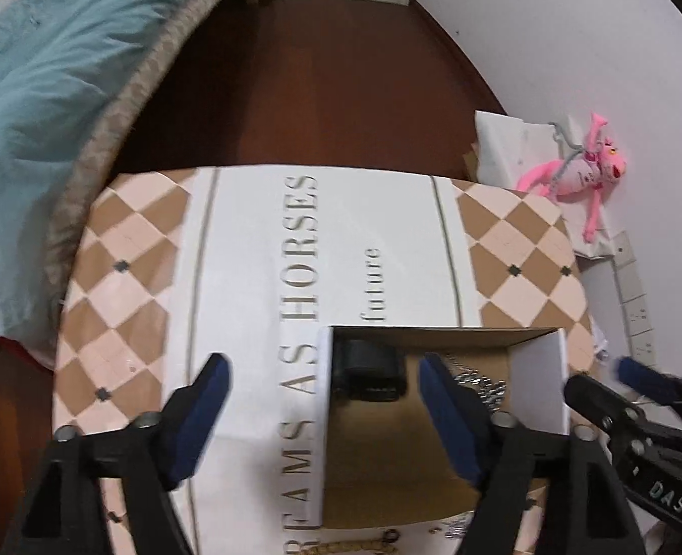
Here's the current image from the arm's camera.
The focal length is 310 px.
Input: How far off is point (313,92) from whoever took this picture?
Output: That's 98.0 cm.
Input: How far off is the table near (129,295) from whoever took this picture?
Output: That's 22.6 cm.
Input: How far off is point (131,47) from whoever took this picture?
Output: That's 29.8 cm.
Input: How far off is point (460,69) from whoever took this picture?
Output: That's 118.1 cm.
Input: How far off is point (531,265) from whoever took this picture?
Output: That's 28.4 cm.
Input: How far off is point (284,306) from whoever took this picture?
Output: That's 24.1 cm.
Input: From the table near (129,295), how far is point (460,69)?
Output: roughly 160.4 cm
